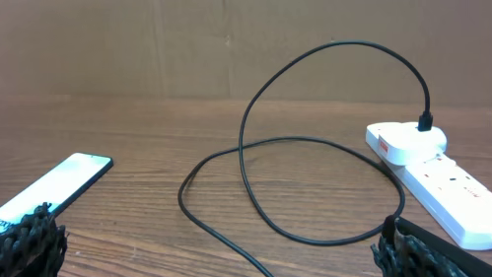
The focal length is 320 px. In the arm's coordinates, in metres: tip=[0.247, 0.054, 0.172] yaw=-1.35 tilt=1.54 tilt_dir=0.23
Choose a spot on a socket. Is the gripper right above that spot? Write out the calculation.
Socket: pixel (442, 182)
Where the gripper would land: below the image
Error right in the image ~ 0.217 m
Error up in the image ~ 0.203 m
Image right, in the arm's axes = (cos(yaw), sin(yaw)) = (cos(-1.35), sin(-1.35)) = (0.219, -0.976)
Image up, in the arm's axes = (-sin(yaw), cos(yaw)) = (0.976, 0.219)
Move = error right * image right + error up * image up = 0.217 * (0.219, -0.976) + 0.203 * (0.976, 0.219) = (0.246, -0.167) m
Target = tip + move = (0.247, 0.054) + (0.246, -0.167) = (0.493, -0.113) m
Distance to move = sqrt(0.246**2 + (-0.167)**2) = 0.297 m
Lined up (within 0.02 m)? 0.297 >= 0.02, so no
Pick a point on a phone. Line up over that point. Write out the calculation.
Phone: pixel (46, 195)
Where the gripper would land: below the image
Error right in the image ~ -0.242 m
Error up in the image ~ 0.241 m
Image right, in the arm's axes = (cos(yaw), sin(yaw)) = (cos(-1.35), sin(-1.35)) = (0.219, -0.976)
Image up, in the arm's axes = (-sin(yaw), cos(yaw)) = (0.976, 0.219)
Move = error right * image right + error up * image up = -0.242 * (0.219, -0.976) + 0.241 * (0.976, 0.219) = (0.182, 0.289) m
Target = tip + move = (0.247, 0.054) + (0.182, 0.289) = (0.429, 0.343) m
Distance to move = sqrt(0.182**2 + 0.289**2) = 0.342 m
Lined up before moving (within 0.02 m)? 0.342 >= 0.02, so no
